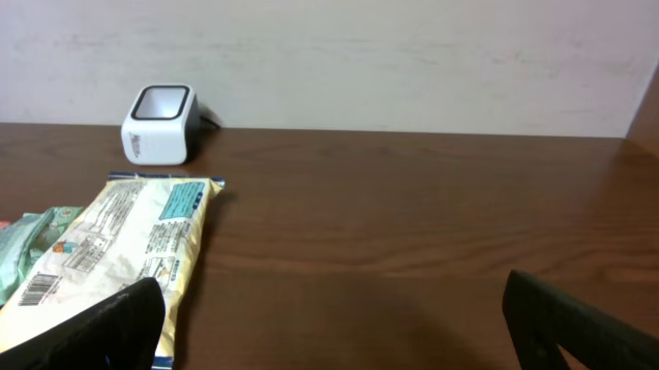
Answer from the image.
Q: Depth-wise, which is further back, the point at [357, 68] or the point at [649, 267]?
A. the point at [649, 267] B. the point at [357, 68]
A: B
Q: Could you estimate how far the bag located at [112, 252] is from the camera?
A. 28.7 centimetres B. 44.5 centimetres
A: A
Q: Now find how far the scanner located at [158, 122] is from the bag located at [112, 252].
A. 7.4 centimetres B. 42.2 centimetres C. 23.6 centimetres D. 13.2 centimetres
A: C
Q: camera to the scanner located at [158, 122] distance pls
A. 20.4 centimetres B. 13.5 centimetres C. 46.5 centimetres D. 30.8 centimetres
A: C
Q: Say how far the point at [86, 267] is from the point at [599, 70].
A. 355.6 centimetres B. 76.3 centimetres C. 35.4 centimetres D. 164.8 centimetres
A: B
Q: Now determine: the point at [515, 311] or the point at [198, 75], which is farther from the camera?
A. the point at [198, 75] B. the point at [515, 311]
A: A
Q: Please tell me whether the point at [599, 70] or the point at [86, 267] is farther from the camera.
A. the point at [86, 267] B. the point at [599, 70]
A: B
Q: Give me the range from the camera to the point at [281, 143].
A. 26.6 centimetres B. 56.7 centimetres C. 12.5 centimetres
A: B
